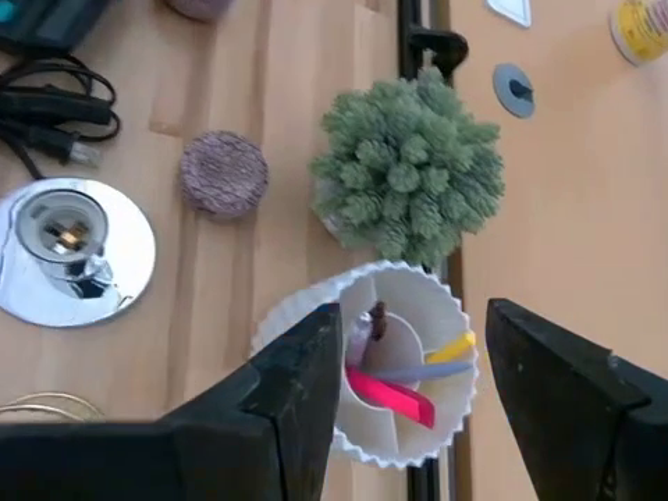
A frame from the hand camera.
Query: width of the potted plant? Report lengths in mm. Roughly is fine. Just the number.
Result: 137
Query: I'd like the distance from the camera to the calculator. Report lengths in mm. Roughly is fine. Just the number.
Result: 285
